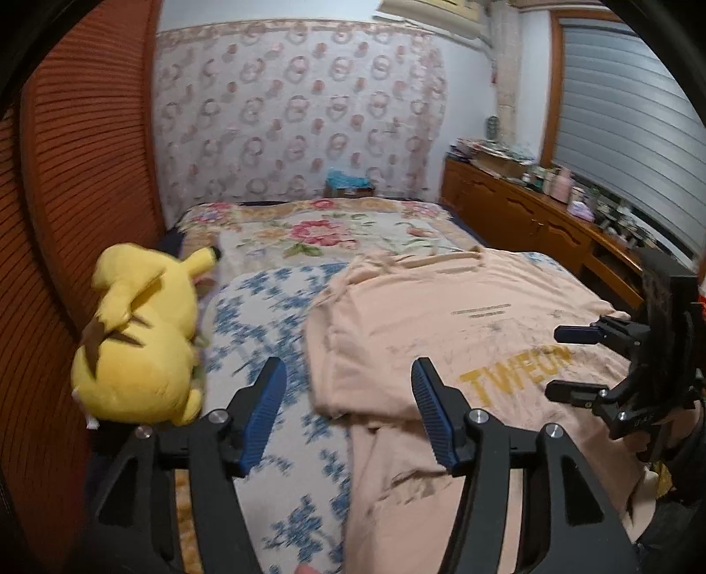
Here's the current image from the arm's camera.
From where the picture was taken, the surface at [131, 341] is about 32.5 centimeters away.
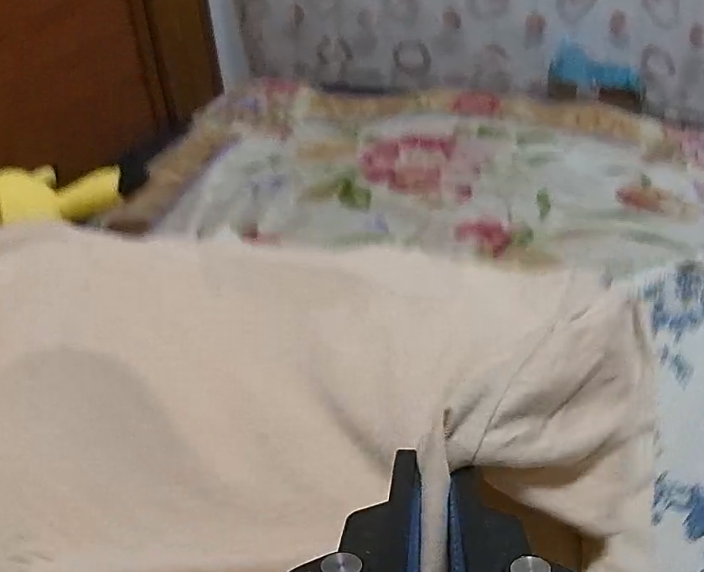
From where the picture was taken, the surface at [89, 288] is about 26.7 centimeters away.
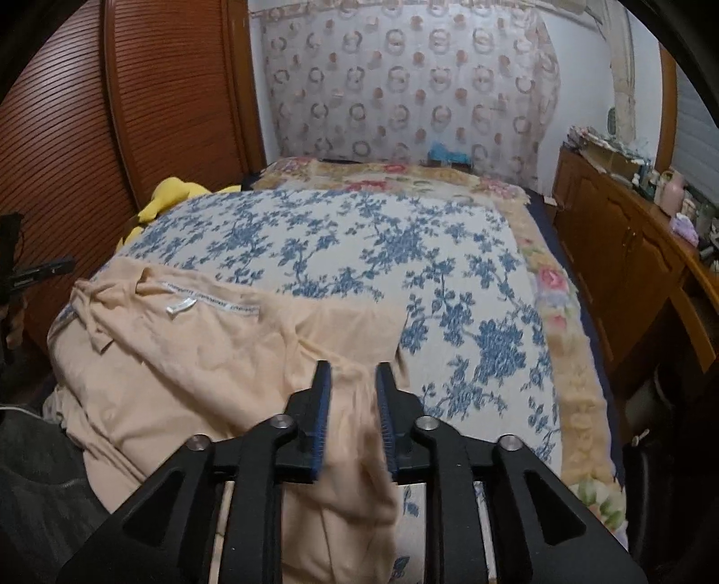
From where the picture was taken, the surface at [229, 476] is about 6.2 centimeters away.
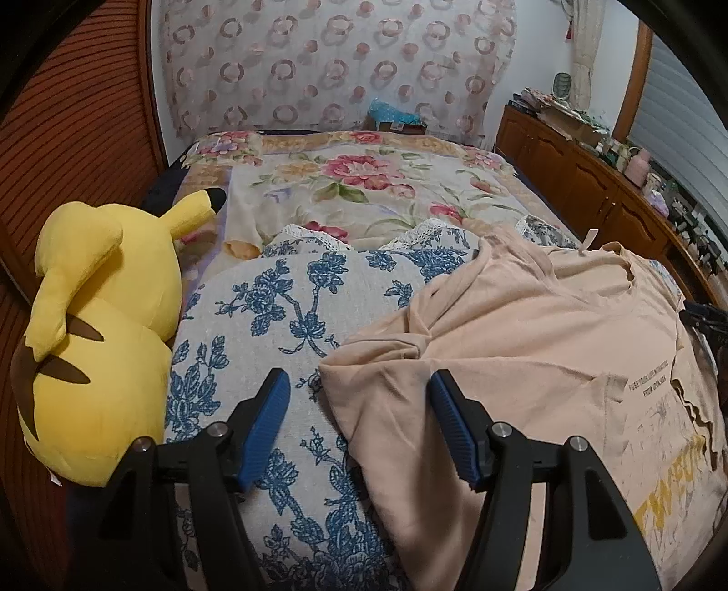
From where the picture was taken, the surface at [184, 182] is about 64.4 centimeters away.
